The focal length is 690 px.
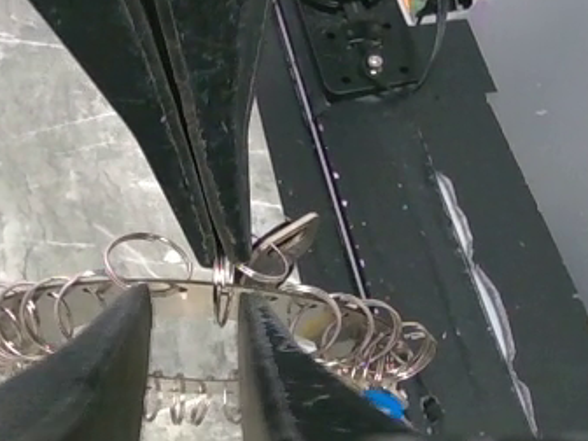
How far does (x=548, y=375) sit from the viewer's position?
15.17 inches

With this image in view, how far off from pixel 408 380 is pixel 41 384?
12.45 inches

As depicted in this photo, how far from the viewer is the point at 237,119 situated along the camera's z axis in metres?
0.126

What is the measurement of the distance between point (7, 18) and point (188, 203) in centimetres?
43.3

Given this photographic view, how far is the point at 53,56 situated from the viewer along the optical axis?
480 mm

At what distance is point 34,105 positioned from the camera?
0.459 m

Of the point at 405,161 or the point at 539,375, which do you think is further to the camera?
the point at 405,161

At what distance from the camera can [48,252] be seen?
409mm

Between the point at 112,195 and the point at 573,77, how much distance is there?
31.6cm

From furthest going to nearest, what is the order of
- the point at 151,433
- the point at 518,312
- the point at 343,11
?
1. the point at 343,11
2. the point at 518,312
3. the point at 151,433

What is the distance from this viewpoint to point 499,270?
16.23 inches

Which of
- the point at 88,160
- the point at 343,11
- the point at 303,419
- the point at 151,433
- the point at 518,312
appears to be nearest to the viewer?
the point at 303,419

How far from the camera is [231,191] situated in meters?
0.138

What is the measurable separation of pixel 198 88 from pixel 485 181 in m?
0.349

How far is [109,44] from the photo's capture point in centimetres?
10.9

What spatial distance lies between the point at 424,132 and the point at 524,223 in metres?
0.085

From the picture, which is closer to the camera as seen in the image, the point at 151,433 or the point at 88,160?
the point at 151,433

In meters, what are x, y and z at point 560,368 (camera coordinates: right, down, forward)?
(0.144, 0.081, 0.387)

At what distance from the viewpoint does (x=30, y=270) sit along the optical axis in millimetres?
403

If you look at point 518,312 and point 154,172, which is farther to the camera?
point 518,312

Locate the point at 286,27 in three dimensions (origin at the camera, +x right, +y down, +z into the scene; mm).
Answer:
(-7, -140, 499)

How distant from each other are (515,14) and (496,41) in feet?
0.097

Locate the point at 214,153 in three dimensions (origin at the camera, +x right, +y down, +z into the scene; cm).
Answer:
(-1.5, -1.3, 13.0)
